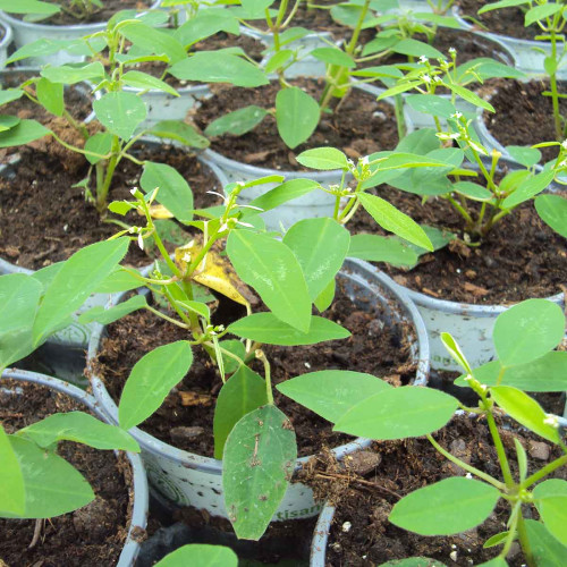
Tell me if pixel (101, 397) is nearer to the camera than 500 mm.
yes

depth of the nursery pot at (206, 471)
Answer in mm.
380

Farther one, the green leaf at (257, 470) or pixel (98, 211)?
pixel (98, 211)

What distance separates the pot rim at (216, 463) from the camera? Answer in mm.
379

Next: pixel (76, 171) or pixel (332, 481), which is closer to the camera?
pixel (332, 481)

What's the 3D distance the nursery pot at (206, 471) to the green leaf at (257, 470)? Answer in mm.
36

